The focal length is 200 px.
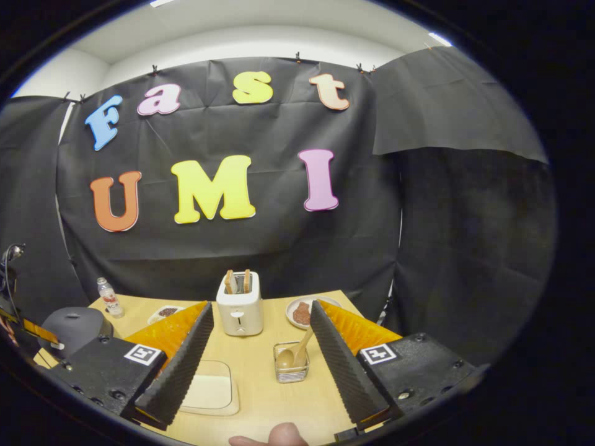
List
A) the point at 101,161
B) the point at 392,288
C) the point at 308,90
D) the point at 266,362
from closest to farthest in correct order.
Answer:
the point at 266,362
the point at 101,161
the point at 308,90
the point at 392,288

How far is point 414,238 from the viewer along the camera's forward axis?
88.3 cm

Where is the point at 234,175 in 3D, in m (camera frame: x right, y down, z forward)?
(-0.268, -0.237, 0.817)

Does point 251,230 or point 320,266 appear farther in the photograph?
point 320,266

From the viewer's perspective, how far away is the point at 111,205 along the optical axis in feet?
2.017

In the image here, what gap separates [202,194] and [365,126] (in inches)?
37.35

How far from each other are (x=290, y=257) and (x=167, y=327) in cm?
81.5

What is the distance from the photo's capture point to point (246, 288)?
0.562m

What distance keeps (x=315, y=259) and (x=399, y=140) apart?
804 mm

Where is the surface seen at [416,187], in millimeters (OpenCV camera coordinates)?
(601, -197, 848)

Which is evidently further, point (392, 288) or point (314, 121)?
point (392, 288)

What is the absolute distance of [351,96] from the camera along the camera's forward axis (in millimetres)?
930

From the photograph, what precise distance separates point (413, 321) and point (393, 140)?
1066 millimetres

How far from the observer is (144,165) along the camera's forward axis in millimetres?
666

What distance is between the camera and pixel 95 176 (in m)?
0.540

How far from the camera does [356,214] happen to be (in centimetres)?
95.0

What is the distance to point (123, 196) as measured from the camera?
25.18 inches
